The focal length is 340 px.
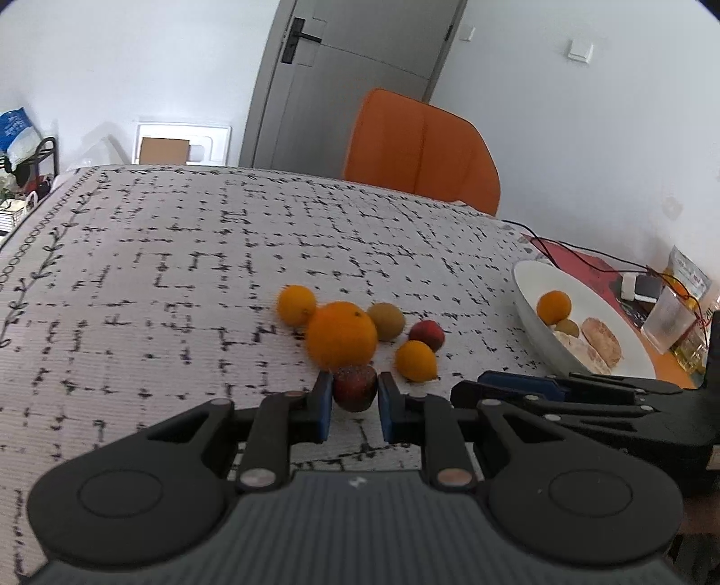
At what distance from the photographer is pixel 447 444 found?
0.239ft

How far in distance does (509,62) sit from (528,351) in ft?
4.529

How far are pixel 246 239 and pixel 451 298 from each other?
188 mm

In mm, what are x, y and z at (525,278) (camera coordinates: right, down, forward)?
(180, -23, 325)

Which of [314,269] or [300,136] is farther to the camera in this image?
[300,136]

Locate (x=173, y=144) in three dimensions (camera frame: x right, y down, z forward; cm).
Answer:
(-85.1, -72.1, 125.7)

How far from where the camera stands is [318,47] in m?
1.218

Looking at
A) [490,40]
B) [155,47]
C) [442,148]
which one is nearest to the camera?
[442,148]

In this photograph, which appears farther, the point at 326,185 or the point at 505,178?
the point at 505,178

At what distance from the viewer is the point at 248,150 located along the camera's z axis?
1.453 m

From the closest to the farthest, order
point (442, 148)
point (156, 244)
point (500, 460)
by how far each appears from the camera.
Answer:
point (500, 460) → point (156, 244) → point (442, 148)

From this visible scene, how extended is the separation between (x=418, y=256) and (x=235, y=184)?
0.740ft

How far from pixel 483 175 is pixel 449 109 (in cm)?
86.3

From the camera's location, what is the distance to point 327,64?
128.9 cm

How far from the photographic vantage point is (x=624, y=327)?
0.314 metres

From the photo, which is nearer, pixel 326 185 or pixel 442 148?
pixel 326 185

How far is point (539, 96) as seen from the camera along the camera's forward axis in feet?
3.081

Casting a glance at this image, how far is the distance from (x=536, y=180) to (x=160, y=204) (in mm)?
1154

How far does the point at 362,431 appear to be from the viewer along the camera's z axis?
6.56 inches

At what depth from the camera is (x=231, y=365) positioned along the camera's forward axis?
171mm

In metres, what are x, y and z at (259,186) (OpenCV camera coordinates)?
(-0.115, -0.134, 0.368)

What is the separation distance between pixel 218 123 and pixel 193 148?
167mm

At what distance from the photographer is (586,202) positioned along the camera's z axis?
832 mm
